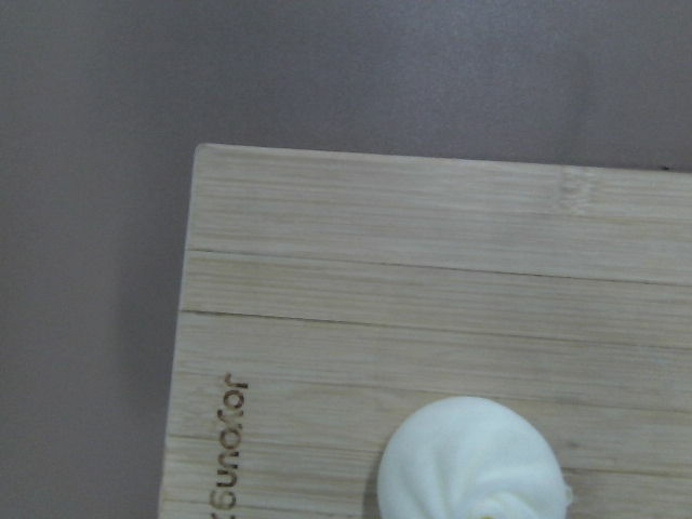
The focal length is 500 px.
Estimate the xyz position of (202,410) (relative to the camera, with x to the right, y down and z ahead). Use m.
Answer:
(-0.053, 0.055, 0.182)

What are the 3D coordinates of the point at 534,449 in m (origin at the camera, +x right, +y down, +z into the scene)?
(0.058, 0.059, 0.154)

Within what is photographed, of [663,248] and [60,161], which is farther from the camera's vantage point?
[60,161]

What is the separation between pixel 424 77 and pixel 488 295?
94mm

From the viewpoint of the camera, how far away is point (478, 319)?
0.596 feet

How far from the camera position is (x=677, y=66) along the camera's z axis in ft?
0.673

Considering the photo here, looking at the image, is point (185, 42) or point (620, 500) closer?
point (620, 500)

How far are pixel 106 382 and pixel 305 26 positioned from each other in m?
0.167

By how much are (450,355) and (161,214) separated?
127mm

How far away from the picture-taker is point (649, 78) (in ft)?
0.673

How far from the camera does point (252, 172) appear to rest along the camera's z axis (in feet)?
0.617

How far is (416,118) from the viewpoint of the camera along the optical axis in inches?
8.09

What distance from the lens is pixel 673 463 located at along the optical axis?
17.6 centimetres

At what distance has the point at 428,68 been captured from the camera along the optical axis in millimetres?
207

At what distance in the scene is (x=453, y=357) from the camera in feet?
0.594

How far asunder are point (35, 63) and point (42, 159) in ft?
0.137

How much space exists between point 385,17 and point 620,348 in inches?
6.26

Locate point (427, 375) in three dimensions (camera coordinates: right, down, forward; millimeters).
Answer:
(29, 43, 181)

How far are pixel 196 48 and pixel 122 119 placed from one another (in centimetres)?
4.3

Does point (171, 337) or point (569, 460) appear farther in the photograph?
point (171, 337)

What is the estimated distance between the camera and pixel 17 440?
199 millimetres
